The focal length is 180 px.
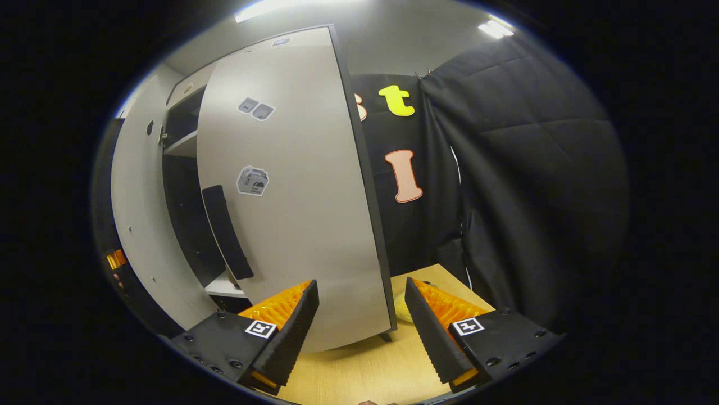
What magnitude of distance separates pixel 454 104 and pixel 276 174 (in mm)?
1000

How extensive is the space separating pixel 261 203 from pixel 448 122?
1.05 metres

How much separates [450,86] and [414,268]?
122.8 cm

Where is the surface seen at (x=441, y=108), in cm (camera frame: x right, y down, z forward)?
(49.1, -67.0, 83.6)

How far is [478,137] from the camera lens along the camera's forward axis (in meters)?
0.65

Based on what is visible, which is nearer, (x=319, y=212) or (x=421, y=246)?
(x=319, y=212)

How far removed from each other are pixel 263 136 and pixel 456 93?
997mm

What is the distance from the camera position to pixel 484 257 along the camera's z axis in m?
0.74

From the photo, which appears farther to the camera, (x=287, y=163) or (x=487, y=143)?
(x=487, y=143)

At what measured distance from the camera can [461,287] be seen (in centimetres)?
59.7

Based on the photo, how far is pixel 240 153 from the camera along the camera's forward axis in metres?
0.17

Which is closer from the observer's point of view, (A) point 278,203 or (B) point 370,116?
(A) point 278,203

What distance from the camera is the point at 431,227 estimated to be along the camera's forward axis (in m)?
0.98

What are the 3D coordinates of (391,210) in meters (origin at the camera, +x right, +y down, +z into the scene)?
(0.167, 0.020, 0.908)

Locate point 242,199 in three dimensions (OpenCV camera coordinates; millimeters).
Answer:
(-140, -10, 182)

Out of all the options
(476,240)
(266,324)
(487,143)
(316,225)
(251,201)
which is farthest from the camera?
(476,240)

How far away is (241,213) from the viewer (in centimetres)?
18.1

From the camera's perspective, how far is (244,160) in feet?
0.58

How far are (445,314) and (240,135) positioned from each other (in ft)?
0.93

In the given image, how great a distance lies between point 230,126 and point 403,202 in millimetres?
864

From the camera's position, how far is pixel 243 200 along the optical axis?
18.2 centimetres

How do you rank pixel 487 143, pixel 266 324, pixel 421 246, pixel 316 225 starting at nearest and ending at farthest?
pixel 266 324, pixel 316 225, pixel 487 143, pixel 421 246

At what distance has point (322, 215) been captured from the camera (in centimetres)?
22.5
